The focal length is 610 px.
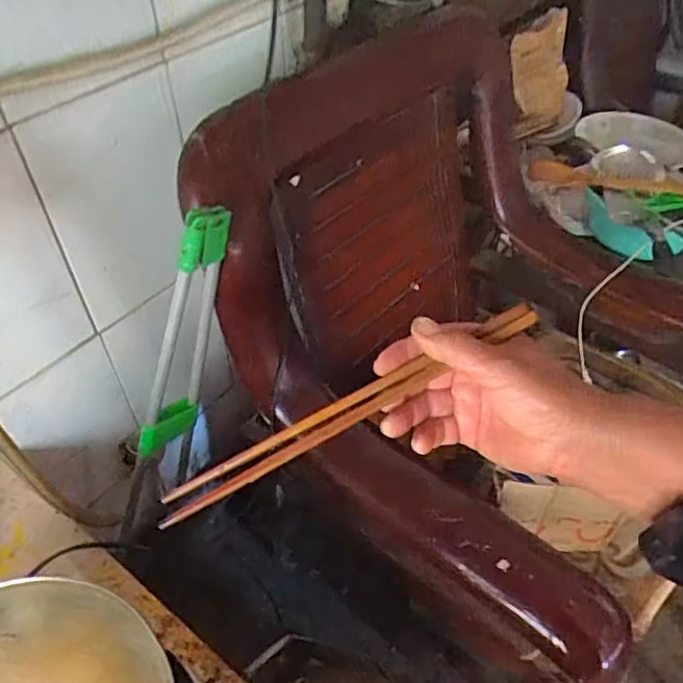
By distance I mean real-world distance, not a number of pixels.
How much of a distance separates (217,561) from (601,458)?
3.355 feet

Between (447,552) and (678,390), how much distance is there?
0.739m

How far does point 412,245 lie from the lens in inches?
47.44

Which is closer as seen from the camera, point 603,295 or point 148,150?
point 148,150

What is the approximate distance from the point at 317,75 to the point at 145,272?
1.562ft

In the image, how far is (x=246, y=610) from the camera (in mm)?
1208

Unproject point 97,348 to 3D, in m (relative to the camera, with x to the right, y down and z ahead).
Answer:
(-0.353, 0.010, 0.884)

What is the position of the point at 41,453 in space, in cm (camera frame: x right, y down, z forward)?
(-43.1, 16.1, 87.7)

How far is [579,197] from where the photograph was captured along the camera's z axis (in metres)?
1.197

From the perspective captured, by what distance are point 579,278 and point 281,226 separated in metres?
0.668

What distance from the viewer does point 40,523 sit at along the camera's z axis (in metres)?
0.777

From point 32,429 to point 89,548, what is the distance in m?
0.246

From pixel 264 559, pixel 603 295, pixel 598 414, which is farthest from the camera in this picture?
pixel 264 559

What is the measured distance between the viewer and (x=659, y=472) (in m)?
0.339

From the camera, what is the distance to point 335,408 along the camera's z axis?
0.381 meters

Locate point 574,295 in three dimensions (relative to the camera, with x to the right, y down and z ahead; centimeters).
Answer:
(46.8, -9.3, 122.8)

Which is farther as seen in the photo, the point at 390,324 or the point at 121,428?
the point at 390,324

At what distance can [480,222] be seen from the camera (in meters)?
1.189

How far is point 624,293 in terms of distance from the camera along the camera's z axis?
109.5cm

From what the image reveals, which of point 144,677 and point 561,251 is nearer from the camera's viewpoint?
point 144,677

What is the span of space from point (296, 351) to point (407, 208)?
0.400 meters

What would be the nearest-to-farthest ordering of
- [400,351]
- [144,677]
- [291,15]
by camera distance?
1. [400,351]
2. [144,677]
3. [291,15]

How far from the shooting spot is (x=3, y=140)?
0.649 metres
